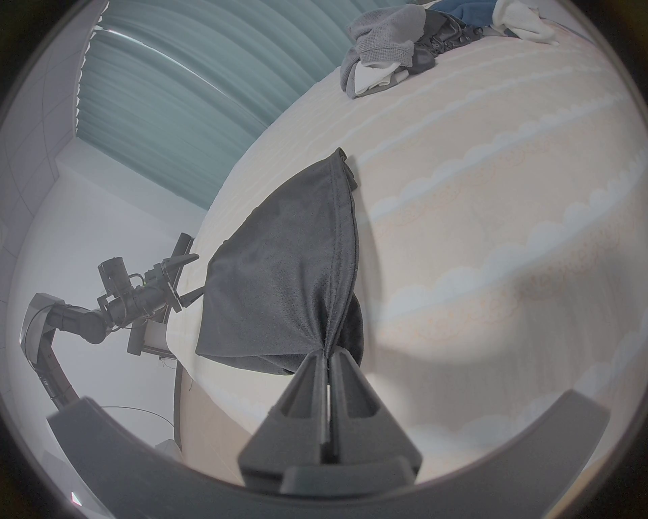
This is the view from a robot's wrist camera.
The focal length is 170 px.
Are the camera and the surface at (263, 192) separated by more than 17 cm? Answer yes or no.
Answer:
yes
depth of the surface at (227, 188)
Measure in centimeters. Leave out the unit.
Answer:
84
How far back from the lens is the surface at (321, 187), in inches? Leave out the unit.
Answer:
7
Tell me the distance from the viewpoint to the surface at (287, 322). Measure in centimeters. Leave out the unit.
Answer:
13
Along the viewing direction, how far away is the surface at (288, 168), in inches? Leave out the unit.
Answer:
12
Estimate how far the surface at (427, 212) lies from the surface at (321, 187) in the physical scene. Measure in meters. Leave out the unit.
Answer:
0.10
